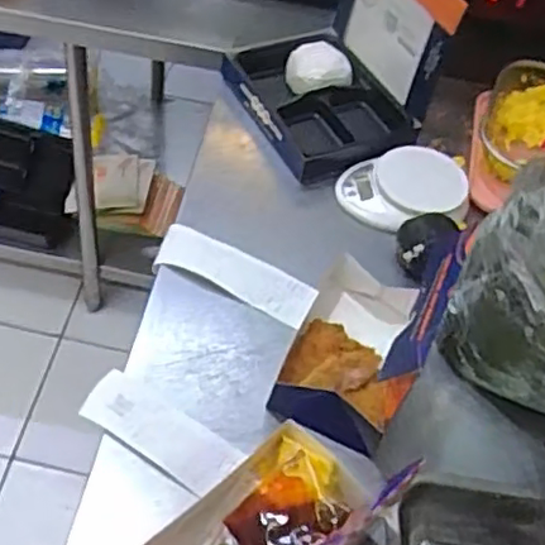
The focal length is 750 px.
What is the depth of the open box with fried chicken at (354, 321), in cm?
68.4
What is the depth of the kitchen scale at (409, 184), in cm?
88.3
